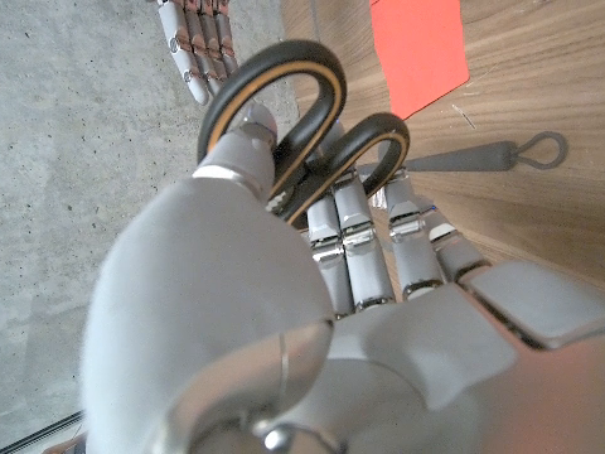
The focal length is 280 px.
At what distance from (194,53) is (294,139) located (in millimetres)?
298

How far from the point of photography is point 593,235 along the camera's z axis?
18.7 centimetres

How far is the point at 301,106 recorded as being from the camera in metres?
0.77

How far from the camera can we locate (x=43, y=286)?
764 millimetres

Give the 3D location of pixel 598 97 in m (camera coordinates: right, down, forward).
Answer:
(0.199, -0.080, 0.168)

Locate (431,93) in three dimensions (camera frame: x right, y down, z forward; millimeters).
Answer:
(149, -140, 309)

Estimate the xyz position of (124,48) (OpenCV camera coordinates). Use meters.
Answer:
(-0.392, -0.366, 0.692)

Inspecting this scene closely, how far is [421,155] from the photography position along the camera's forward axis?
0.35 metres

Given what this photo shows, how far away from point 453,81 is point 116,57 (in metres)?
0.73

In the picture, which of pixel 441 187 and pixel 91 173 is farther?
pixel 91 173

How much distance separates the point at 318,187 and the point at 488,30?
0.24m

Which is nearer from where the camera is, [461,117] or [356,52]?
[461,117]

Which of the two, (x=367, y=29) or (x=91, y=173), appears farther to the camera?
(x=91, y=173)

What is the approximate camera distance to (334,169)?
0.376ft

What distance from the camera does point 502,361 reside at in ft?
0.16

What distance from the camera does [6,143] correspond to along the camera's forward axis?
0.68m

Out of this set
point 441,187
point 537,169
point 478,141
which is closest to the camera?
point 537,169

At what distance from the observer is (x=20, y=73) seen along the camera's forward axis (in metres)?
0.66

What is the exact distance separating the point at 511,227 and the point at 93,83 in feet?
2.78

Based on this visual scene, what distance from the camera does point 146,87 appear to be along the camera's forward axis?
2.361 feet

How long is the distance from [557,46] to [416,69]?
0.518 feet

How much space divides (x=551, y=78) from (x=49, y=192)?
0.93 metres

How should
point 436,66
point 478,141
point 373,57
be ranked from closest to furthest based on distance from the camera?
1. point 478,141
2. point 436,66
3. point 373,57
